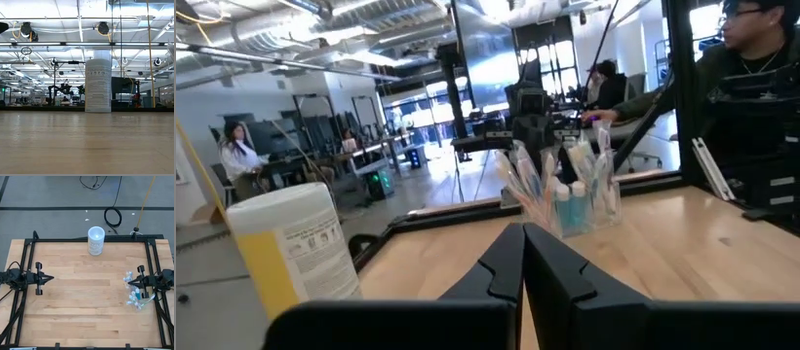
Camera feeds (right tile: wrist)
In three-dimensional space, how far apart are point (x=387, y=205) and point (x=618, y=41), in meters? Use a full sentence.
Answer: Point (x=387, y=205) and point (x=618, y=41) are 4.23 m apart.
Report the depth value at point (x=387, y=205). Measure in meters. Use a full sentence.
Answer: The distance between the lens and point (x=387, y=205) is 4.43 m.
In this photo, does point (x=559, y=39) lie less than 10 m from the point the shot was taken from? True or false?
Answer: True.
